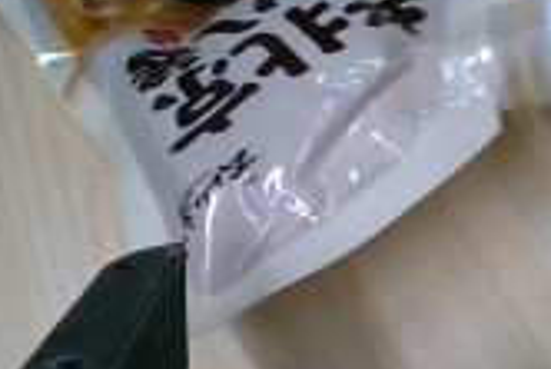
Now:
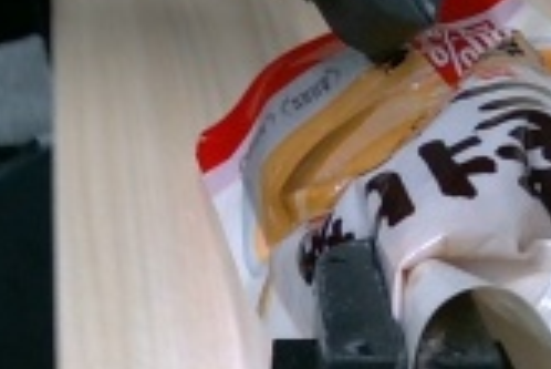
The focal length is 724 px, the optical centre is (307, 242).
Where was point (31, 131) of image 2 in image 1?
out of view
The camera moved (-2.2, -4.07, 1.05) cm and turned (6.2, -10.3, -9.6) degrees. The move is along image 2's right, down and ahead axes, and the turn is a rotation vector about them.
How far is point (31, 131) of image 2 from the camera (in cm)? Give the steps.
In image 1: out of view, so can't triangulate
Estimated depth ≈ 128.5 cm
